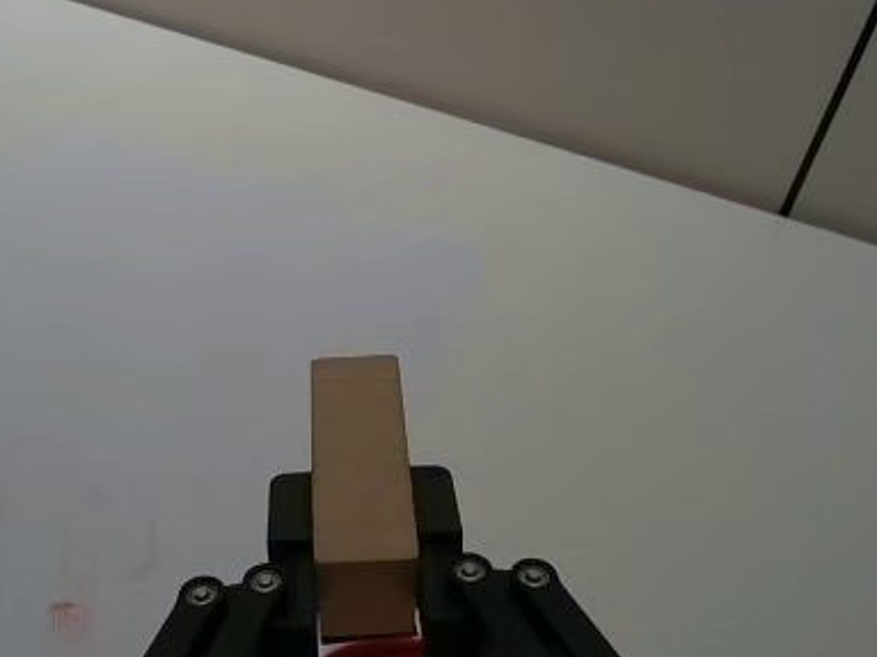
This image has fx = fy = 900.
> will need to grip the stamp, how wide is it
18 mm
> the depth at the stamp?
159 mm
> What's your best estimate of how long the stamp is?
51 mm
